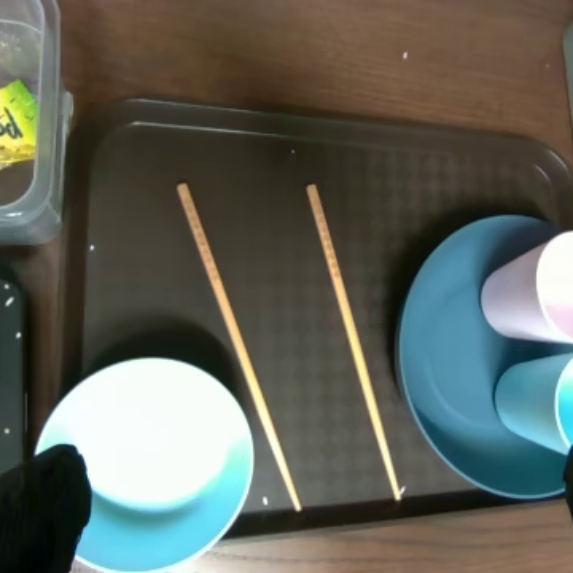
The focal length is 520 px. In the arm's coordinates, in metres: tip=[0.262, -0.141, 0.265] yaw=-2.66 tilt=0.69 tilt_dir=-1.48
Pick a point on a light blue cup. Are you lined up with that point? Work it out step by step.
Light blue cup: at (572, 397)
Where the gripper would land, going straight down: (205, 405)
Gap right in the picture ≈ 0.256 m
Gap up in the picture ≈ 0.005 m
Picture right, in the arm's axes = (cos(yaw), sin(yaw)) = (cos(-2.66), sin(-2.66)) = (-0.886, -0.463)
Picture up, in the arm's axes = (-sin(yaw), cos(yaw)) = (0.463, -0.886)
Move = gap right · picture right + gap up · picture up = 0.256 · (-0.886, -0.463) + 0.005 · (0.463, -0.886) = (-0.225, -0.123) m
Goal = tip + move = (0.262, -0.141) + (-0.225, -0.123) = (0.037, -0.264) m
Length of the move = √((-0.225)² + (-0.123)²) = 0.256 m
Lined up (within 0.02 m)? 0.256 ≥ 0.02, so no
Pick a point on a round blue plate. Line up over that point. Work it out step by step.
Round blue plate: at (456, 355)
Where the gripper would land, going straight down: (205, 405)
Gap right in the picture ≈ 0.191 m
Gap up in the picture ≈ 0.035 m
Picture right, in the arm's axes = (cos(yaw), sin(yaw)) = (cos(-2.66), sin(-2.66)) = (-0.886, -0.463)
Picture up, in the arm's axes = (-sin(yaw), cos(yaw)) = (0.463, -0.886)
Move = gap right · picture right + gap up · picture up = 0.191 · (-0.886, -0.463) + 0.035 · (0.463, -0.886) = (-0.153, -0.119) m
Goal = tip + move = (0.262, -0.141) + (-0.153, -0.119) = (0.109, -0.260) m
Length of the move = √((-0.153)² + (-0.119)²) = 0.194 m
Lined up already (within 0.02 m)? 0.194 ≥ 0.02, so no
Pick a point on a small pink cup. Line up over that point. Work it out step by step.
Small pink cup: at (554, 293)
Where the gripper would land, going straight down: (205, 405)
Gap right in the picture ≈ 0.233 m
Gap up in the picture ≈ 0.077 m
Picture right, in the arm's axes = (cos(yaw), sin(yaw)) = (cos(-2.66), sin(-2.66)) = (-0.886, -0.463)
Picture up, in the arm's axes = (-sin(yaw), cos(yaw)) = (0.463, -0.886)
Move = gap right · picture right + gap up · picture up = 0.233 · (-0.886, -0.463) + 0.077 · (0.463, -0.886) = (-0.171, -0.176) m
Goal = tip + move = (0.262, -0.141) + (-0.171, -0.176) = (0.091, -0.317) m
Length of the move = √((-0.171)² + (-0.176)²) = 0.245 m
Lined up already (within 0.02 m)? 0.245 ≥ 0.02, so no
